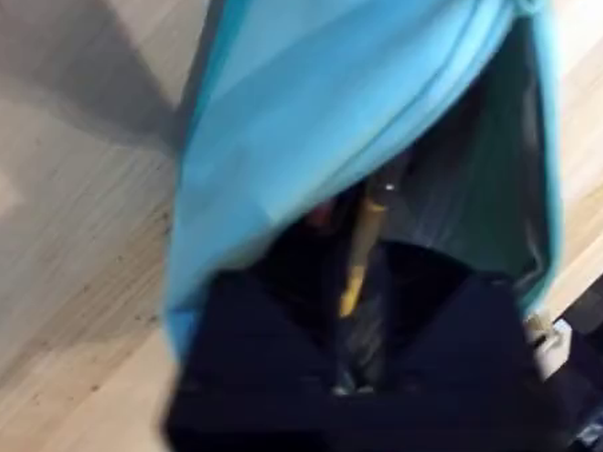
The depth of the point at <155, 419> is 283 mm.
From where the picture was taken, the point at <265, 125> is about 173 mm away.
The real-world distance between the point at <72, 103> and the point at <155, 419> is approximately 185 mm.
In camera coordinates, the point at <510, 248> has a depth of 185 mm.
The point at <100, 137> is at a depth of 183 mm.
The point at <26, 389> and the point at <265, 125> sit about 164 mm from each other.
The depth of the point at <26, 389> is 232 mm.
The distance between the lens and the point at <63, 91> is 169 mm.
